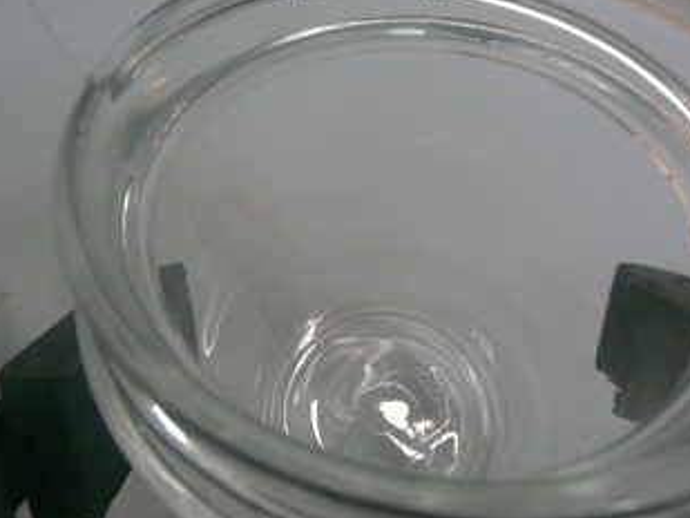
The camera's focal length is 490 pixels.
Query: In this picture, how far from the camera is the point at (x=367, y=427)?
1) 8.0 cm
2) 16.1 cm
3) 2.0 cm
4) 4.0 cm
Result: 2)
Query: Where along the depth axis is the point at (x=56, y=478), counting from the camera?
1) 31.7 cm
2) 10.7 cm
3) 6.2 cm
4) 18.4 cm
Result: 3)
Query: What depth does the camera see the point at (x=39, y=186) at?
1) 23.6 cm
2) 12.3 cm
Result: 1)
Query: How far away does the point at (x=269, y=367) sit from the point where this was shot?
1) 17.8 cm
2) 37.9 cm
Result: 1)
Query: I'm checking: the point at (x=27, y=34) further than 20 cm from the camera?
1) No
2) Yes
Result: 2)
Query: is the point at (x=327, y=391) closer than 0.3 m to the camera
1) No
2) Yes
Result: 2)
